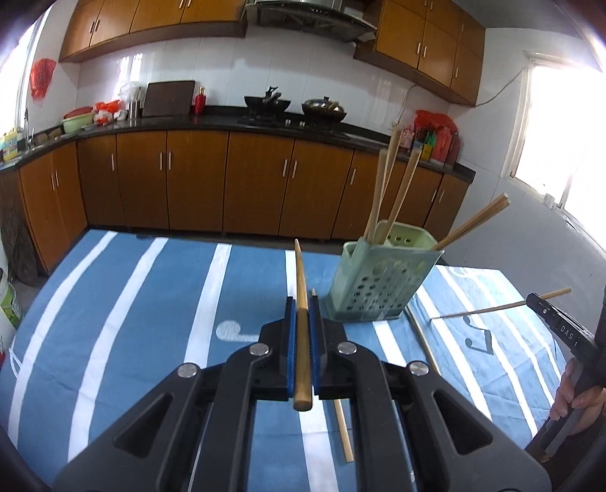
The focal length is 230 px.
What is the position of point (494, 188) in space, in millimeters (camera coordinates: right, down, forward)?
(1544, -471, 1351)

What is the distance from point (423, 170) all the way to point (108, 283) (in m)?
1.817

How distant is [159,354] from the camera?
0.730ft

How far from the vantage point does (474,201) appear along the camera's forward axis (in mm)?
1574

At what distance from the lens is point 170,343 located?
0.241 meters

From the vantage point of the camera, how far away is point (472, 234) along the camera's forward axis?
160.4 centimetres

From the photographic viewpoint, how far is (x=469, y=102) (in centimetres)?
137.7

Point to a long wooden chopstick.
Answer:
(302, 332)

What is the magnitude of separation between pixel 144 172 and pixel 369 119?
180.0 centimetres

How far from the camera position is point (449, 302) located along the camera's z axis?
41.9 centimetres

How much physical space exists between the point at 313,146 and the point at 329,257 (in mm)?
1030

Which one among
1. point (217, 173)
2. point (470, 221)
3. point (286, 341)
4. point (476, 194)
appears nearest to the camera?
point (286, 341)

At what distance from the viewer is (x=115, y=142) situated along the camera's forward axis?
3.241 feet

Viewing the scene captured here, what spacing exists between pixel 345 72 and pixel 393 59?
0.440 metres

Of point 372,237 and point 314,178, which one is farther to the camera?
point 314,178

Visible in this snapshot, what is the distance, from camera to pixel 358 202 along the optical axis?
1.564m

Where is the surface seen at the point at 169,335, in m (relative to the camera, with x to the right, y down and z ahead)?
(-0.171, 0.114, 0.249)

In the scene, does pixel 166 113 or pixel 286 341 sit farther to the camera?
pixel 166 113
